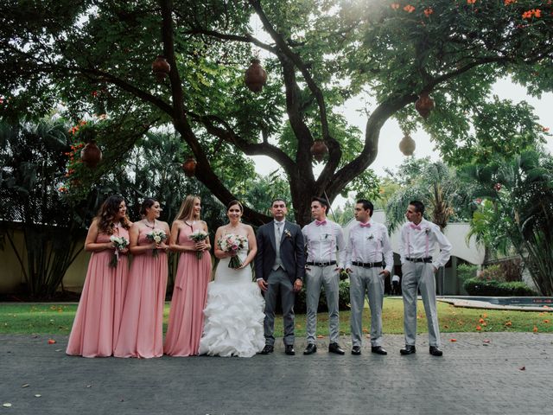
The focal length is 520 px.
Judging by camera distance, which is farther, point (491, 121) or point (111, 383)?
point (491, 121)

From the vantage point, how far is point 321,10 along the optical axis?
42.0 feet

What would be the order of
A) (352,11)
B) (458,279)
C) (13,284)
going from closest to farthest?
(352,11) < (13,284) < (458,279)

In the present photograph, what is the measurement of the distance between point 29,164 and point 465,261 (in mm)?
30539

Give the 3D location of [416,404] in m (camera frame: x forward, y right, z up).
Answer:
(4.83, 1.32, -1.84)

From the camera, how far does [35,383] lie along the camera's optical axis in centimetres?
564

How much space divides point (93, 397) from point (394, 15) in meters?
7.91

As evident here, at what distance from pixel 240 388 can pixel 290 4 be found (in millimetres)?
10405

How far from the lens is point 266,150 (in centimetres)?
1460

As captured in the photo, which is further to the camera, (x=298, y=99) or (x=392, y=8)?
(x=298, y=99)

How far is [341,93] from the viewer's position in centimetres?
1500

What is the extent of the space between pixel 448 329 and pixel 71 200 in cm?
1413

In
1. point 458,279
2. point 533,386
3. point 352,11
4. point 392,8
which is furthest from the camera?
point 458,279

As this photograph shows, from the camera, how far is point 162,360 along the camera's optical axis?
7164 mm

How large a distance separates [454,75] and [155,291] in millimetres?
8304

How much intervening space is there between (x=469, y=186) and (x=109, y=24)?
30.4 meters

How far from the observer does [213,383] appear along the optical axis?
5.68m

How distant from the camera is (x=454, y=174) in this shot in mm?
36531

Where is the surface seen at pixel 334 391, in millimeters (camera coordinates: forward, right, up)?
(5309, 601, -1892)

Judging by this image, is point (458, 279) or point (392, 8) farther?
point (458, 279)

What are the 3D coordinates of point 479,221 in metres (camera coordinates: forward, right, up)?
(29.00, 11.46, -0.80)

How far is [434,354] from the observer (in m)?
7.57

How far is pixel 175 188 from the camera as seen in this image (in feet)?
88.5
